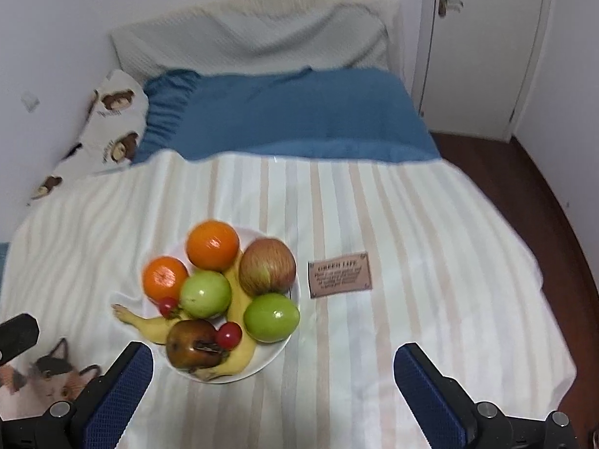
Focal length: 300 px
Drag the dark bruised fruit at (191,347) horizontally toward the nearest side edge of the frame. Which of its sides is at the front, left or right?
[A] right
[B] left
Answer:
B
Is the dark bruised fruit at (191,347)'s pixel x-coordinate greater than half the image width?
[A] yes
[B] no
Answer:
B
